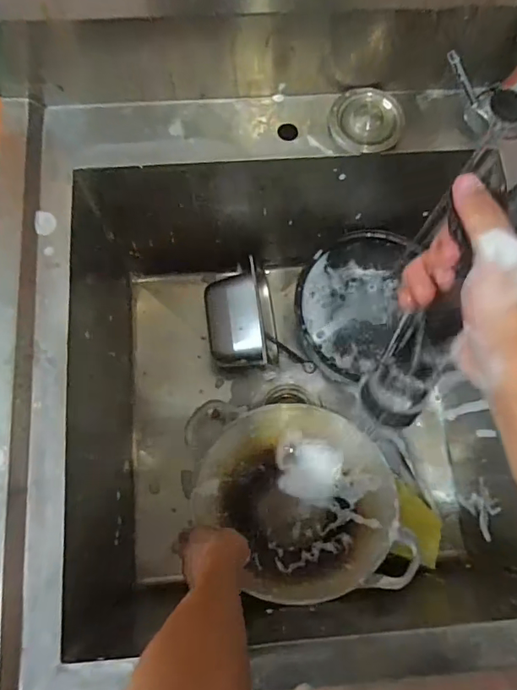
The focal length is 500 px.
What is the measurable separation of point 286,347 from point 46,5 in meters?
0.55

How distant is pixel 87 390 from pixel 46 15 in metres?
0.38

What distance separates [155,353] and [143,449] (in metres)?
0.16

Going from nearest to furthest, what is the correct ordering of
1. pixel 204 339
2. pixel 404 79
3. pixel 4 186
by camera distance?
1. pixel 4 186
2. pixel 404 79
3. pixel 204 339

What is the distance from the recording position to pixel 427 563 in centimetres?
70.6

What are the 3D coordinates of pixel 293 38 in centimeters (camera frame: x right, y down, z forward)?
(4.1, -36.1, 58.5)

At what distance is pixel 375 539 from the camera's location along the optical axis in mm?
673

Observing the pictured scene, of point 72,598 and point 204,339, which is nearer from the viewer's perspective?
point 72,598

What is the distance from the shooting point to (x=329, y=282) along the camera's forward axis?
2.473ft

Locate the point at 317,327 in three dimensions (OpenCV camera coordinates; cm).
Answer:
(8.7, -2.6, 73.1)

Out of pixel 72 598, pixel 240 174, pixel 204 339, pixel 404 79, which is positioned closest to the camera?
pixel 72 598

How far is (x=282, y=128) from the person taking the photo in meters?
0.59

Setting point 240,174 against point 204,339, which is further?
point 204,339

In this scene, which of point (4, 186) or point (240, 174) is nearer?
point (4, 186)

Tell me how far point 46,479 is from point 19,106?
16.97 inches

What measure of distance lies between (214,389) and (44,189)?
39.6 cm

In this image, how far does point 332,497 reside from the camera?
0.75m

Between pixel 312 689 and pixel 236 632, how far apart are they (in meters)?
0.11

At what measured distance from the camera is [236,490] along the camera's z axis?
75.0cm

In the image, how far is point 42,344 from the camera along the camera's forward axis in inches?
20.19

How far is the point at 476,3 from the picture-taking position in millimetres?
558

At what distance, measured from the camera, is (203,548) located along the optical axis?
1.746ft

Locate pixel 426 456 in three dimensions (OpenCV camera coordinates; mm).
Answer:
(269, 178, 797)
